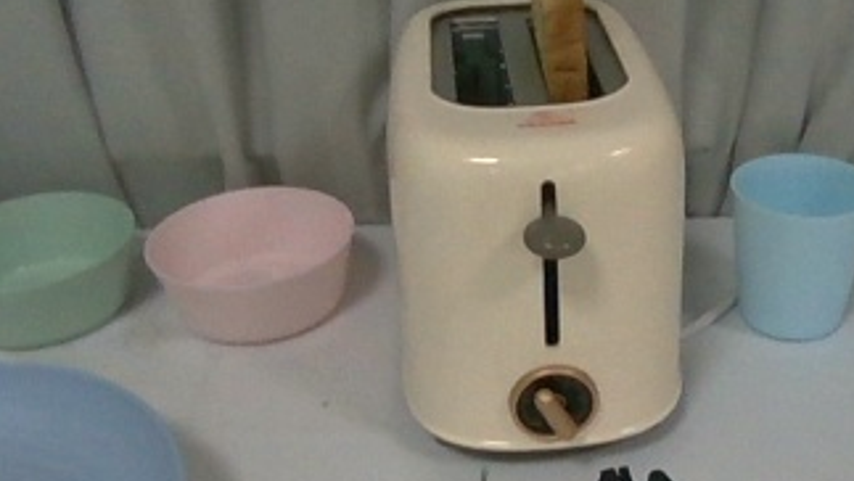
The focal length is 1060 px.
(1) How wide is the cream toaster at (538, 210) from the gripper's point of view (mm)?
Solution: It measures about 123 millimetres.
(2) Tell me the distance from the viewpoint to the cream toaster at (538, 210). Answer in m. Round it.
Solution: It's roughly 0.43 metres from the lens.
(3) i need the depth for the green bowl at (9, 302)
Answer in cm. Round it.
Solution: Around 57 centimetres.
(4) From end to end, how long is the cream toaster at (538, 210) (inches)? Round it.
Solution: Maybe 7 inches.
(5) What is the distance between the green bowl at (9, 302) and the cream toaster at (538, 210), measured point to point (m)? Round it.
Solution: approx 0.32 metres
